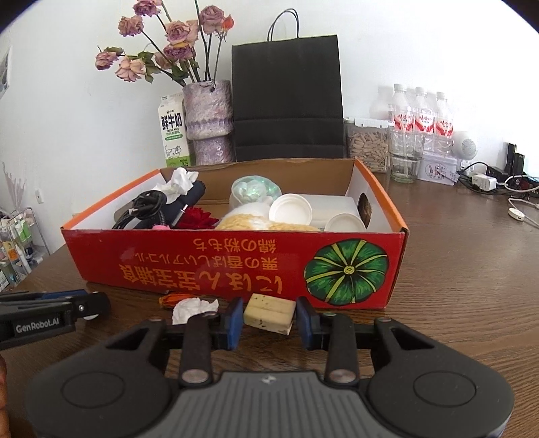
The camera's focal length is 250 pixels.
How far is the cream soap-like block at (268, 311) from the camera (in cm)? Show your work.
Actual size ≈ 2.0 cm
Opposite edges: (265, 330), (272, 296)
Size in pixels = √((272 - 265)² + (330 - 296)²) = 35 px
Depth = focal length · actual size / size in pixels = 250 · 2.0 / 35 = 14.3 cm
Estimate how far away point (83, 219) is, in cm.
23.6
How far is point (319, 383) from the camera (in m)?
0.053
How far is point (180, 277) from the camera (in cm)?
19.8
